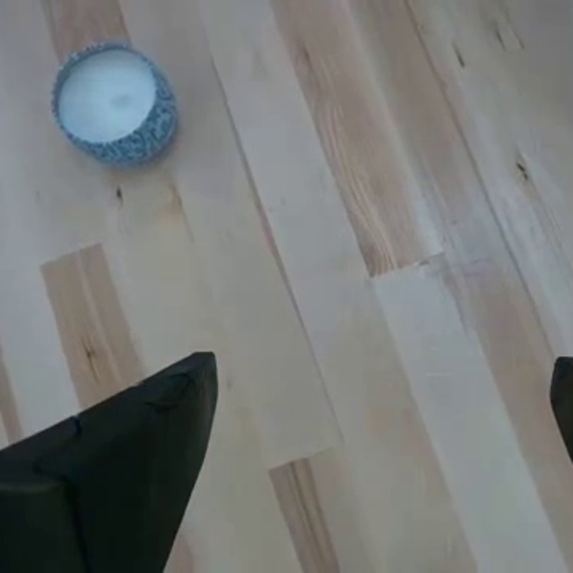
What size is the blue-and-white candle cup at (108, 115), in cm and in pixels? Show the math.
Actual size ≈ 5.9 cm
Edges: (86, 150), (145, 58)
Apparent size = sqrt((145 - 86)^2 + (150 - 58)^2) = 109 px
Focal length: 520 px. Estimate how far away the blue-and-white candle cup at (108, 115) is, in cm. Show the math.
Distance from the camera = focal length * actual size / apparent size = 520 * 5.9 / 109 = 28.1 cm
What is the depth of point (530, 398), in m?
0.28
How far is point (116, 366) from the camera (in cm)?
29.1
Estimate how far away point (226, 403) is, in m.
0.29
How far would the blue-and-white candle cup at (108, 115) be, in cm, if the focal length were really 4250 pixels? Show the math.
Distance from the camera = focal length * actual size / apparent size = 4250 * 5.9 / 109 = 230.0 cm
